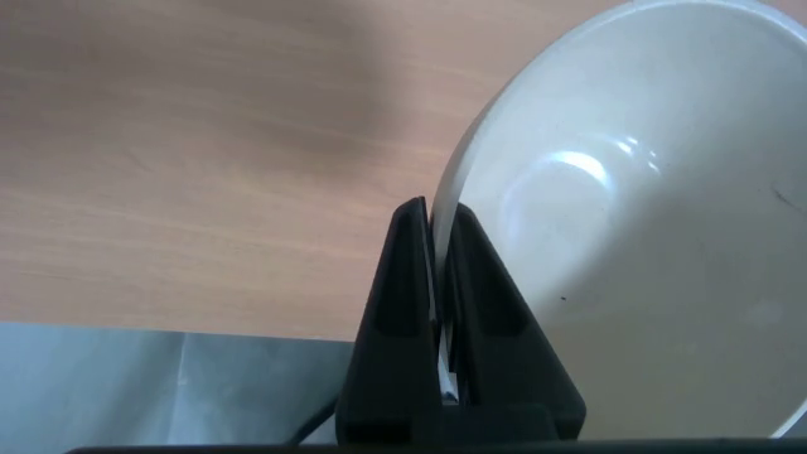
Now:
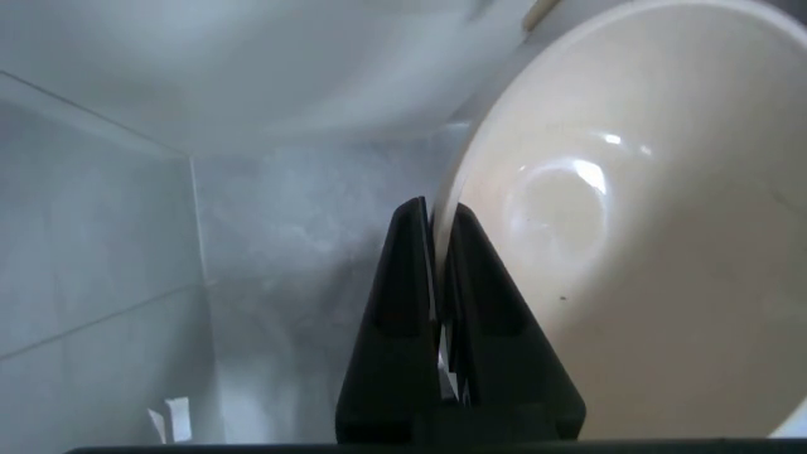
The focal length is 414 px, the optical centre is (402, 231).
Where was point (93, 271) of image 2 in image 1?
[114, 366]
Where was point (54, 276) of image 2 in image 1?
[96, 373]
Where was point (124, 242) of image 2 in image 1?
[134, 339]
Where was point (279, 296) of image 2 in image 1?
[231, 385]
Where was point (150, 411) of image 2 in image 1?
out of view
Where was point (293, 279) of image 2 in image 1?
[247, 371]
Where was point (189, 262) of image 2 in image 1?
[165, 348]
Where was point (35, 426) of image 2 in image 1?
out of view
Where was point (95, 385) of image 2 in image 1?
out of view
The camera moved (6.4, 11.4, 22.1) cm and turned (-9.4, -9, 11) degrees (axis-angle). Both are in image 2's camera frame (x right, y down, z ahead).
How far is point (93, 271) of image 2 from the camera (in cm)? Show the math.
Match in image 1: (114, 366)
Lens distortion: small
With the camera's turn undone = (114, 366) rotated by (9.4, 9, -11) degrees = (232, 326)
Parallax in x = 232 - 93 = 139 px
Pixels from centre = 232 - 402 = -170 px
Depth = (focal length × move right - pixels from centre × move ahead) / parallax = (414 × 6.4 - (-170) × 22.1) / 139 = (2649.6 - (-3757)) / 139 = 6406.6 / 139 = 46.1 cm
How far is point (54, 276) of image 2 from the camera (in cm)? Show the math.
Match in image 1: (96, 373)
Lens distortion: small
With the camera's turn undone = (96, 373) rotated by (9.4, 9, -11) degrees = (219, 334)
Parallax in x = 219 - 54 = 165 px
Pixels from centre = 219 - 402 = -183 px
Depth = (focal length × move right - pixels from centre × move ahead) / parallax = (414 × 6.4 - (-183) × 22.1) / 165 = (2649.6 - (-4044.3)) / 165 = 6693.9 / 165 = 40.6 cm
